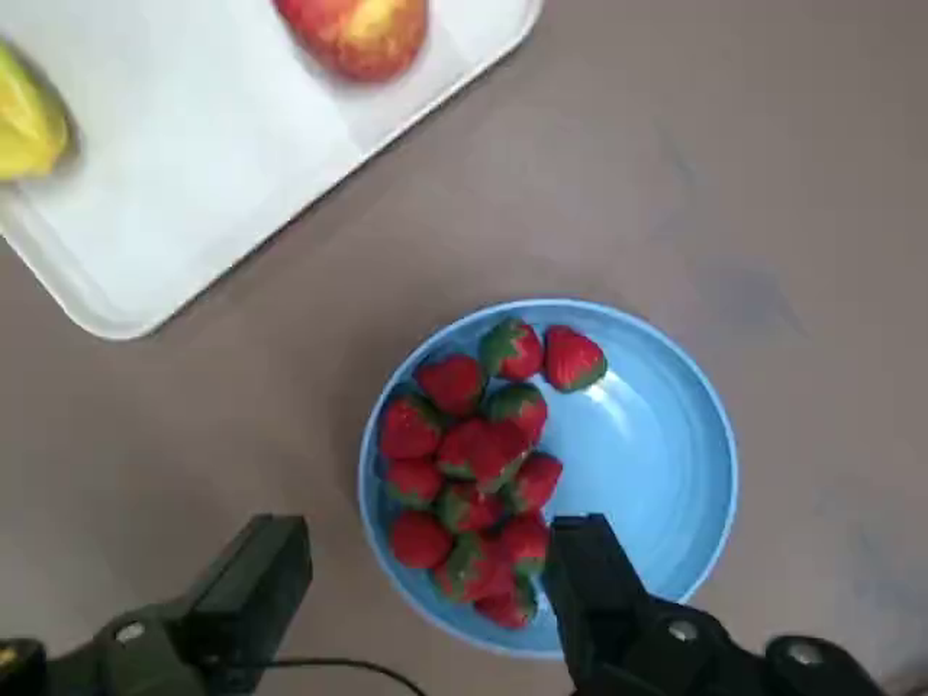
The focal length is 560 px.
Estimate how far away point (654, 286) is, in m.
0.299
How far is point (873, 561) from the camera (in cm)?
32.0
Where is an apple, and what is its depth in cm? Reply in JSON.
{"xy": [354, 31], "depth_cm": 24.1}
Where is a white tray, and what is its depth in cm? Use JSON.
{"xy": [219, 189], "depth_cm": 29.7}
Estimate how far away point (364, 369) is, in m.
0.312
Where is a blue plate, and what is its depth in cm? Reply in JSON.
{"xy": [683, 435], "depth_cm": 30.3}
